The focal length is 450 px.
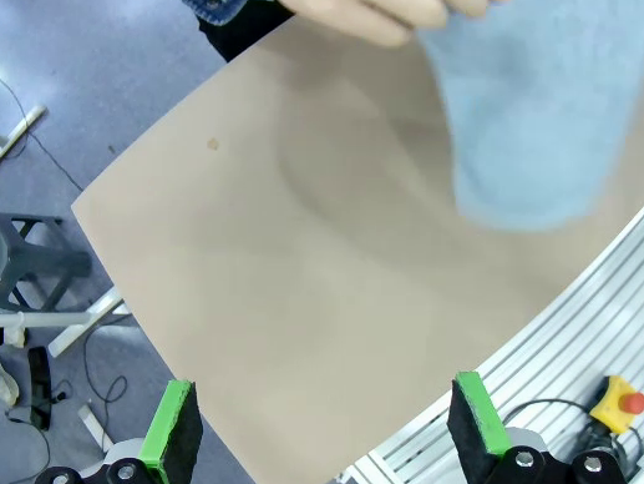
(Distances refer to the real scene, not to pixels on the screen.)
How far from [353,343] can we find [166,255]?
1.001 feet

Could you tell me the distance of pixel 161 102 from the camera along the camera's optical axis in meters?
1.689

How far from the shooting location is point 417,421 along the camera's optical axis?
2.312ft

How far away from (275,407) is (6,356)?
173.2 centimetres

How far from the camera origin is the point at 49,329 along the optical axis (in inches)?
64.05

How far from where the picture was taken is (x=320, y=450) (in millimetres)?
582

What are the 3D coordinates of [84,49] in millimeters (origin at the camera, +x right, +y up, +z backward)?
(-1125, 925, -1807)

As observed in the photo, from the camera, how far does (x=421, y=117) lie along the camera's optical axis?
637 mm

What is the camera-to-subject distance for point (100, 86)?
1.751 meters

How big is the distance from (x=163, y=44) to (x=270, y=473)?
5.765 feet

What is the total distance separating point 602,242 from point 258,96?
565mm

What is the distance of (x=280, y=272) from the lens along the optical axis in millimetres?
628

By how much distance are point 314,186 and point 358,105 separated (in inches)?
5.52

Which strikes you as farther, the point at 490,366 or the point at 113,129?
the point at 113,129

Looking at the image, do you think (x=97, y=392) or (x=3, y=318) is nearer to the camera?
(x=3, y=318)

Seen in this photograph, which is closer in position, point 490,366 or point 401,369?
point 401,369

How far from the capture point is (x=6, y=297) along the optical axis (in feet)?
4.256

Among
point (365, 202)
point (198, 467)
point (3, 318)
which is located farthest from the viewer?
point (198, 467)

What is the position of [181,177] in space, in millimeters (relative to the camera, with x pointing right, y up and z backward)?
(-216, 100, -668)

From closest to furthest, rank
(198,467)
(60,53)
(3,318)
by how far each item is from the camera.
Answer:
(3,318)
(198,467)
(60,53)

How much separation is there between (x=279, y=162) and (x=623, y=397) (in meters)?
0.674

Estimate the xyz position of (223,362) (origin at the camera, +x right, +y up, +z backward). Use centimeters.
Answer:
(-14.1, -17.0, -61.8)

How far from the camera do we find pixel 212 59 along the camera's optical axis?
168.7 centimetres
